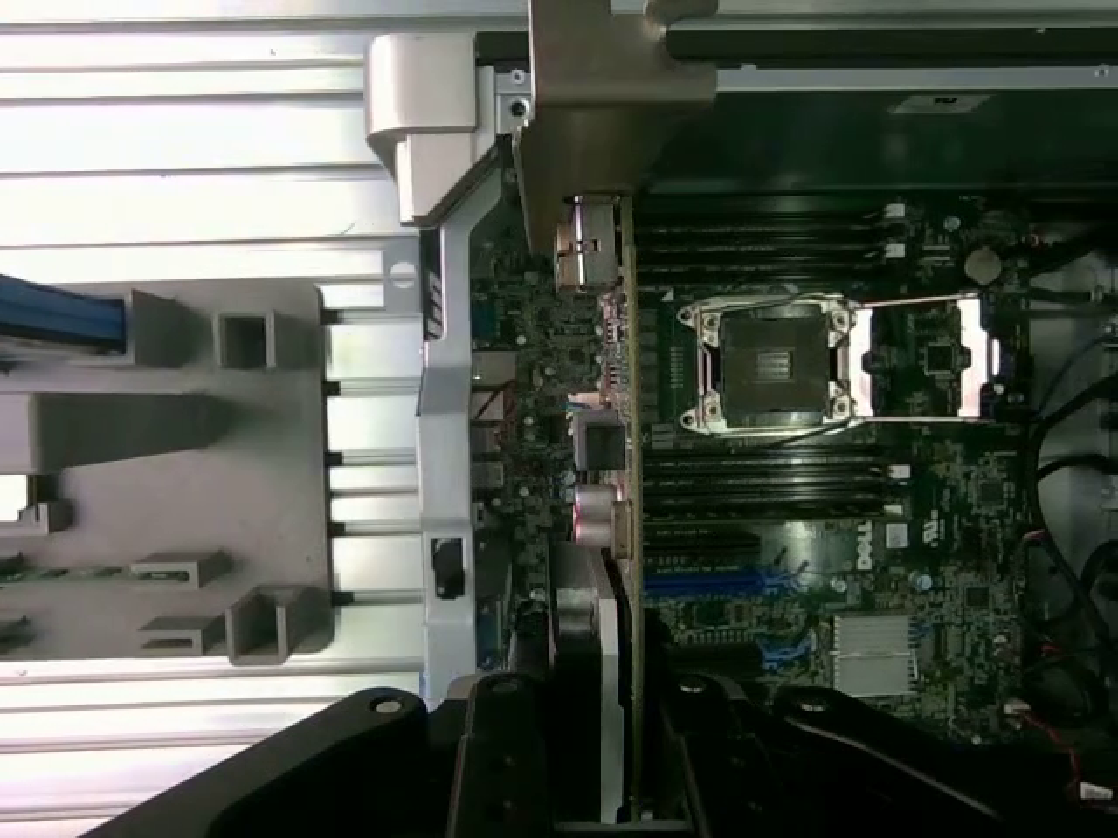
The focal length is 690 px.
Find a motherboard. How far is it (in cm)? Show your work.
Location: (825, 353)
Endpoints: (750, 203), (750, 681)
Apparent size = 681 − 203 = 478 px
True size ≈ 25.7 cm
Distance from the camera = focal length × true size / apparent size = 690 × 25.7 / 478 = 37.1 cm
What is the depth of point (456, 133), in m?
0.215
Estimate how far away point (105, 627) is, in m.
0.377
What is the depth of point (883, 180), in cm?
35.1
